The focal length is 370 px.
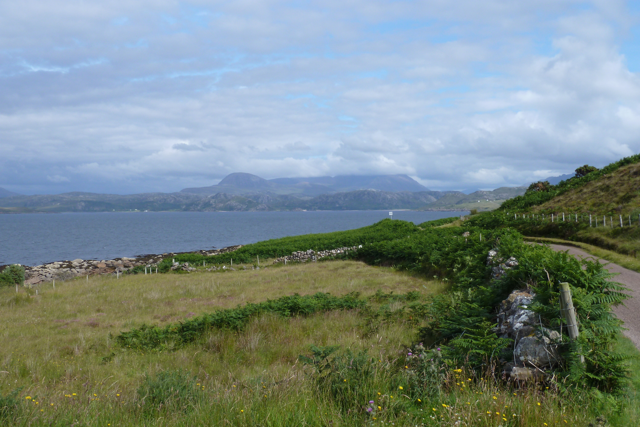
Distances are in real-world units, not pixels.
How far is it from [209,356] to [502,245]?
37.3 feet

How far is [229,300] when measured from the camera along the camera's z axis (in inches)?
728

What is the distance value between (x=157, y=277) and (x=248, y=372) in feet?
84.8

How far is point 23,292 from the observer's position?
72.1 ft

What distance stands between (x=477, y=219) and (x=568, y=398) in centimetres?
3723

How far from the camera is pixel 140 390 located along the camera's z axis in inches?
229

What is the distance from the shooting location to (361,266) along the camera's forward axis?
29641mm

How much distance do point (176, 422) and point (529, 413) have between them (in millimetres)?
4258

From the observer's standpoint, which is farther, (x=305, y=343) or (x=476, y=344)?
(x=305, y=343)

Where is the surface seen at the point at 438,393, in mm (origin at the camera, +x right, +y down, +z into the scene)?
(1595, 2437, 4949)

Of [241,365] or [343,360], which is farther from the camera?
[241,365]

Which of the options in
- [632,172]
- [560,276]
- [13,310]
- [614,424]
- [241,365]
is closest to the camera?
[614,424]

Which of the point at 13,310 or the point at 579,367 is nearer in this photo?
the point at 579,367

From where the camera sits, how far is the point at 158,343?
10977 millimetres

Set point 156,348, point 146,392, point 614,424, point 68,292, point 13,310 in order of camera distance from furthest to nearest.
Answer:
point 68,292 > point 13,310 > point 156,348 > point 146,392 > point 614,424

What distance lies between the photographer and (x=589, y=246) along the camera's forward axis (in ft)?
72.8

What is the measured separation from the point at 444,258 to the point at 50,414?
20.1 m

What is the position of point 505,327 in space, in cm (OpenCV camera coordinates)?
(346, 213, 684)

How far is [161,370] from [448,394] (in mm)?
6028

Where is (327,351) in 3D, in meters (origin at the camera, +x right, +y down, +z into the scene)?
(0.13, 2.29, 6.09)

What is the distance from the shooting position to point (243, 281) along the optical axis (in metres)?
25.2

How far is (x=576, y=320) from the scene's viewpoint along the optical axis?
18.1 ft

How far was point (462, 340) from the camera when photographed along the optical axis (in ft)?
20.5
